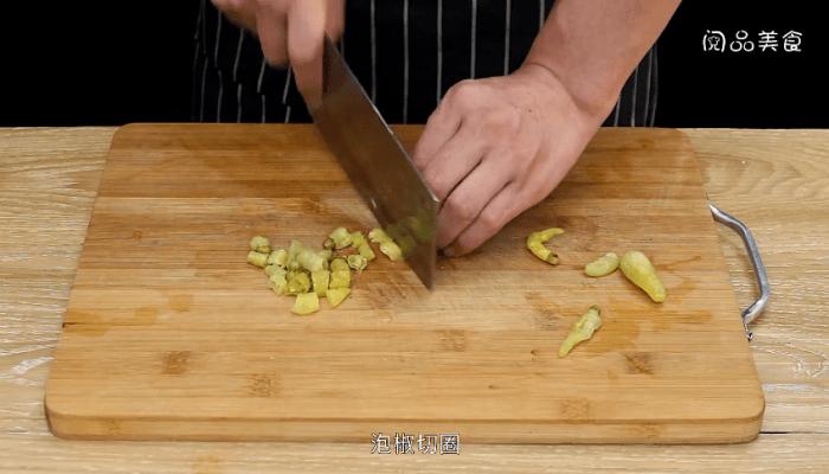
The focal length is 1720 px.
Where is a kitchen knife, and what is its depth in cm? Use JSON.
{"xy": [378, 164], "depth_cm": 101.7}
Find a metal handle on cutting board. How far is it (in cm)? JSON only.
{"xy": [754, 263], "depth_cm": 101.4}
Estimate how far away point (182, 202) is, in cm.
104.6
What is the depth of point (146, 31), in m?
1.492
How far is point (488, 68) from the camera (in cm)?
110.7
